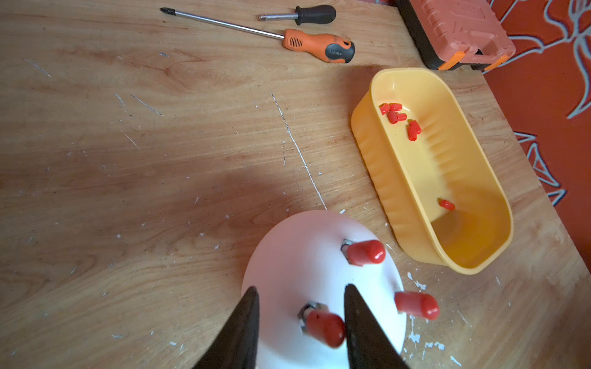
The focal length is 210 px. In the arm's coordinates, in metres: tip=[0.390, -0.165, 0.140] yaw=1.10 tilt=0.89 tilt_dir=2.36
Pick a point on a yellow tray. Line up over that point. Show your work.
Yellow tray: at (368, 144)
Going straight down, the gripper lands at: (286, 290)
Offset right in the image ≈ 0.131 m
Offset up in the image ≈ 0.149 m
Image right, in the arm's axes = (cos(yaw), sin(yaw)) = (cos(1.10), sin(1.10)) = (0.454, 0.891)
Image up, in the arm's axes = (-sin(yaw), cos(yaw)) = (-0.891, 0.454)
Move = offset right · image right + offset up · image up = 0.131 · (0.454, 0.891) + 0.149 · (-0.891, 0.454) = (-0.073, 0.184) m
Goal = tip + move = (0.390, -0.165) + (-0.073, 0.184) = (0.317, 0.019) m
Length of the move = √((-0.073)² + 0.184²) = 0.198 m
Lined up already (within 0.02 m)? 0.198 ≥ 0.02, so no
